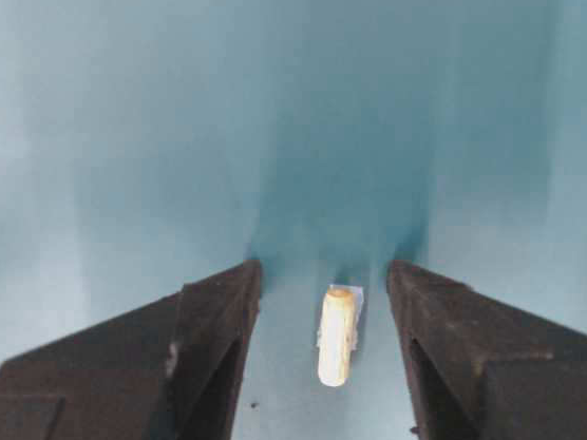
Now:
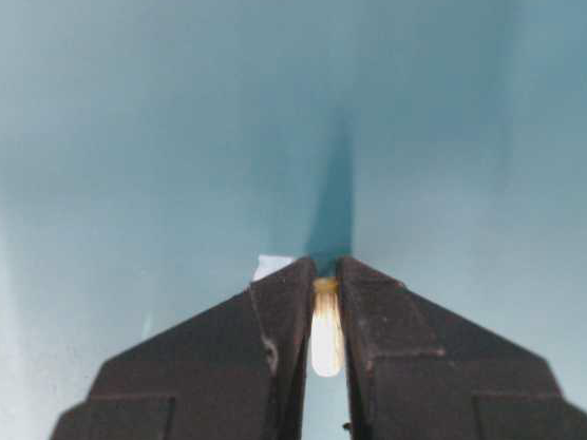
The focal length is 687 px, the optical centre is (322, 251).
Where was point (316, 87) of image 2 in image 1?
[373, 100]
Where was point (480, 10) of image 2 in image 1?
[545, 21]
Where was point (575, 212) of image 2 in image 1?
out of view
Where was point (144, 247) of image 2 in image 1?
[197, 260]
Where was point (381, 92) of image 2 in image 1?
[440, 105]
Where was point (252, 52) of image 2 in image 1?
[310, 65]
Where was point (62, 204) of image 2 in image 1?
[117, 216]
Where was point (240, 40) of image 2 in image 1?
[297, 53]
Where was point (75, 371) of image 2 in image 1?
hidden
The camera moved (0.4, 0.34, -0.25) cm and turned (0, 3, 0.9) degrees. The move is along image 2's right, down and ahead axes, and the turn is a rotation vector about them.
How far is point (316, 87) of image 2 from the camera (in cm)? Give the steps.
In image 1: (373, 100)
Lens distortion: small
Corrected for the turn = (373, 100) rotated by (0, -3, -0.9) degrees = (335, 100)
Disparity in x = 335 − 316 = 19 px
Pixels from centre = 335 − 322 = 13 px
Depth = (focal length × move right − pixels from centre × move ahead) / disparity = (687 × 0.4 − 13 × (-0.25)) / 19 = (274.8 − (-3.25)) / 19 = 278.05 / 19 = 14.6 cm
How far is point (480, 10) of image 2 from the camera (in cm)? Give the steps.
In image 1: (545, 21)
Lens distortion: small
Corrected for the turn = (545, 21) rotated by (0, -3, -0.9) degrees = (502, 21)
Disparity in x = 502 − 480 = 22 px
Pixels from centre = 502 − 322 = 180 px
Depth = (focal length × move right − pixels from centre × move ahead) / disparity = (687 × 0.4 − 180 × (-0.25)) / 22 = (274.8 − (-45)) / 22 = 319.8 / 22 = 14.5 cm
